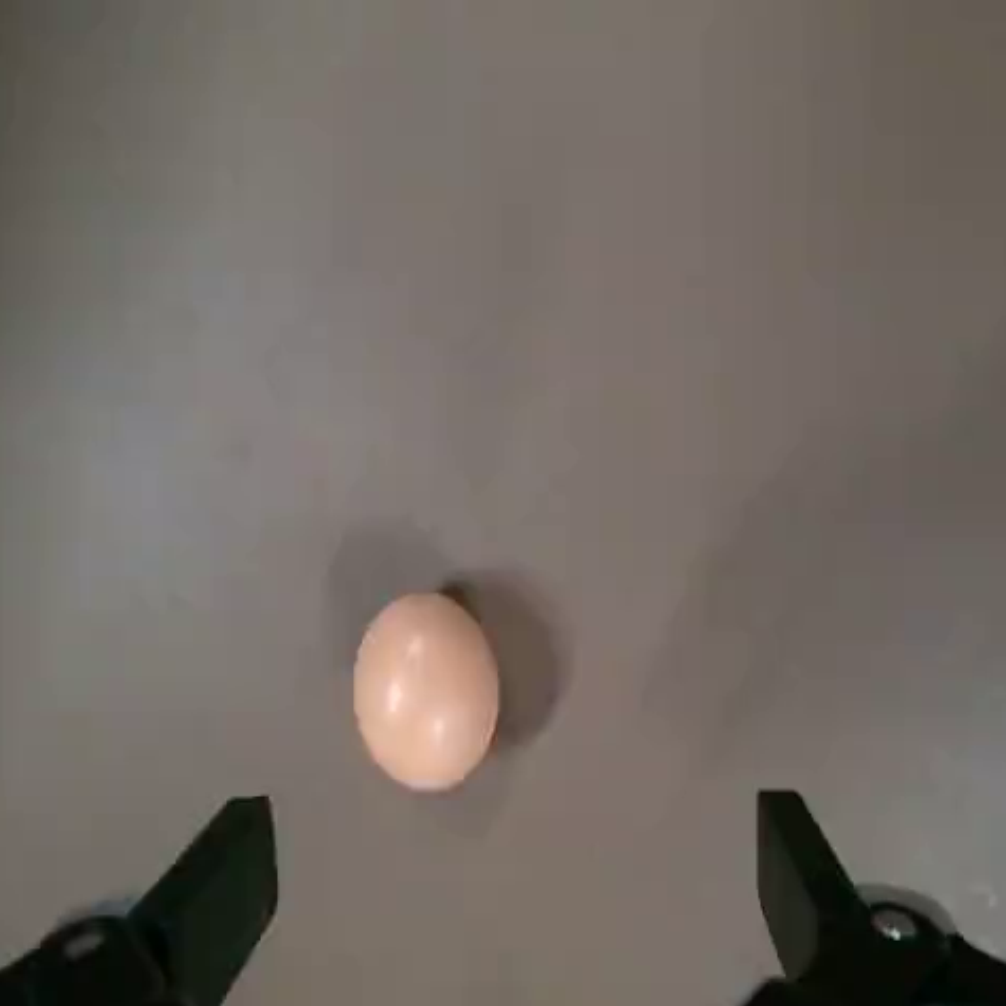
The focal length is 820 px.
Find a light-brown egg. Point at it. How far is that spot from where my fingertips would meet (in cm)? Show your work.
Where the fingertips would meet: at (523, 799), depth ≈ 15.6 cm
Light-brown egg: at (426, 678), depth ≈ 22.3 cm
Ahead = object depth − fingertip depth = 22.3 − 15.6 = 6.7 cm
Right of the fingertips ≈ -3.0 cm
Down from the fingertips ≈ -0.9 cm
Total distance = √(ahead² + right² + down²) = √(6.7² + (-3.0)² + (-0.9)²) = 7.4 cm
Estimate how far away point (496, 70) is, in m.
0.230
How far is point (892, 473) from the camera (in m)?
0.237
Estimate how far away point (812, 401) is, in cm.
23.6
